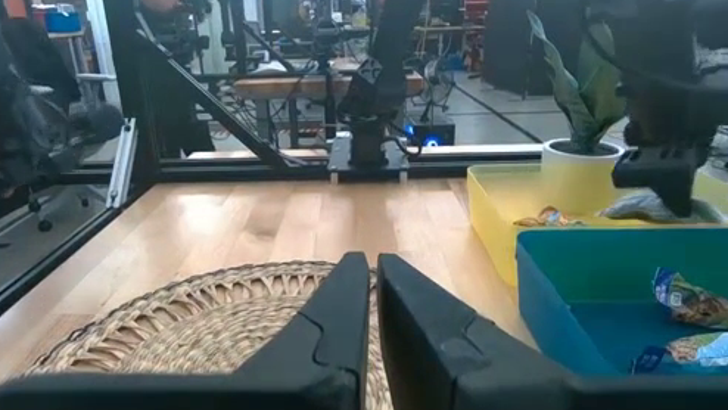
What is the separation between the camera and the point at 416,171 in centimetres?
76.9

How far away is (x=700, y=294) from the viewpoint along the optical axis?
38.9 cm

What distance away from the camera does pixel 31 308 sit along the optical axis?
0.421 m

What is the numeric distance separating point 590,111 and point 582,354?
393 mm

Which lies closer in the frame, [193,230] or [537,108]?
[193,230]

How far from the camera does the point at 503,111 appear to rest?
5.068m

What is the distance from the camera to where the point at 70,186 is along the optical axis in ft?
2.477

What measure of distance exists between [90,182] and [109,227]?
215mm

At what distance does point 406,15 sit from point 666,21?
0.325m

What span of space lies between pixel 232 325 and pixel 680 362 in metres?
0.324

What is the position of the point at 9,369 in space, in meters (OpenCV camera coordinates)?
(-0.273, 0.127, 0.344)

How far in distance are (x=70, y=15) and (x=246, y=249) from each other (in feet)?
12.833

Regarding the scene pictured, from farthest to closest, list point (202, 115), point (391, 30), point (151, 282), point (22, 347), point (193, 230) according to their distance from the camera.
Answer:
point (202, 115)
point (391, 30)
point (193, 230)
point (151, 282)
point (22, 347)

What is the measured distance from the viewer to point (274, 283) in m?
0.460

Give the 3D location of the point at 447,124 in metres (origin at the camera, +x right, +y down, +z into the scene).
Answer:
(0.479, -0.470, 2.813)

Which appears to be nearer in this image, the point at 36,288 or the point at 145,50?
the point at 36,288

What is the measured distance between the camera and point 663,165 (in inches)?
16.01

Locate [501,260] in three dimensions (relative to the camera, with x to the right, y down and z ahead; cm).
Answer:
(13.4, 5.4, 47.6)

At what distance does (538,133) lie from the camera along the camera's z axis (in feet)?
14.400

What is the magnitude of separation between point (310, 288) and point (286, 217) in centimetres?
19.3

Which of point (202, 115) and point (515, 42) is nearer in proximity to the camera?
point (202, 115)

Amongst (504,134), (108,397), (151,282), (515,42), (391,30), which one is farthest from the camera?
(515,42)

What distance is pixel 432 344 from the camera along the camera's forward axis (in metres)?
0.069
